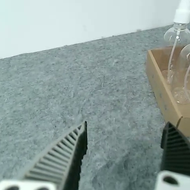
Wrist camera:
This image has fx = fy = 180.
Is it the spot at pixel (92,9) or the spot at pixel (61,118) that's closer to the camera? The spot at pixel (61,118)
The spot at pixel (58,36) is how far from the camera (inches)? 17.7 inches
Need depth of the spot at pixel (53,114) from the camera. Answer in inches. 11.0 inches
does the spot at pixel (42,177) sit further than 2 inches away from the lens Yes
